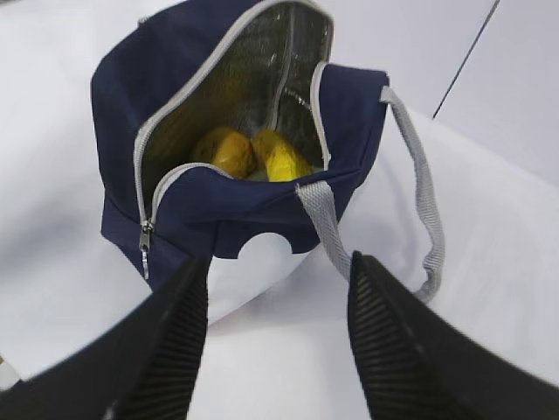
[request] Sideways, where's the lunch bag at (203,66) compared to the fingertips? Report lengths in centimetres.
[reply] Left by 5.1 cm
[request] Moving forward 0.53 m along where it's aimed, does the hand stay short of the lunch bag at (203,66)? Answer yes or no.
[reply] No
